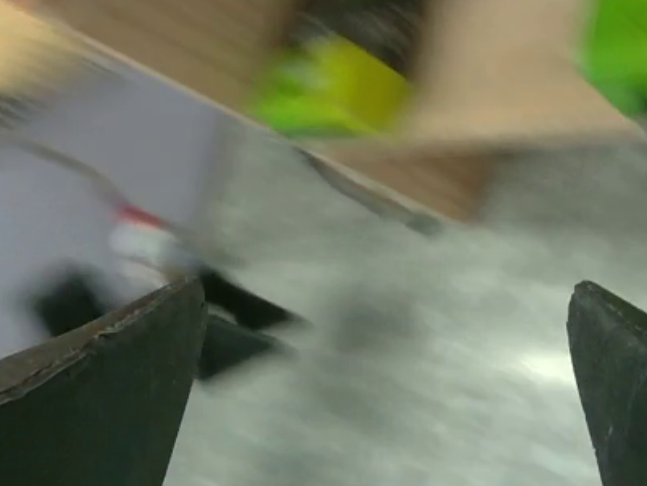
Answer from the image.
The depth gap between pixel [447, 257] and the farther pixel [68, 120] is 376 mm.
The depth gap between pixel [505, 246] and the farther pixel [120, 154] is 473 mm.
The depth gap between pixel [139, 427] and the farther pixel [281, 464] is 613 mm.
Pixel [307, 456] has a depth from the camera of 707 mm.
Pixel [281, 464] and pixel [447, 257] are 309 mm apart.
